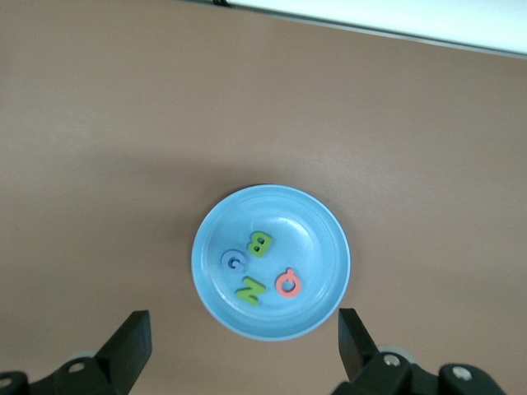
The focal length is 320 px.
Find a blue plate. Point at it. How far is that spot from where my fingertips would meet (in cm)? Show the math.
Where the fingertips would meet: at (244, 314), depth ≈ 16.4 cm
Blue plate: at (272, 259), depth ≈ 41.6 cm
Ahead = object depth - fingertip depth = 41.6 - 16.4 = 25.2 cm
Right of the fingertips ≈ 1.9 cm
Down from the fingertips ≈ 2.0 cm
Straight-line distance = sqrt(ahead^2 + right^2 + down^2) = sqrt(25.2^2 + 1.9^2 + 2.0^2) = 25.4 cm
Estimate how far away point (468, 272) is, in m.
0.409
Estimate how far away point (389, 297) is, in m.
0.416
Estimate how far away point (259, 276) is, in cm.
41.8
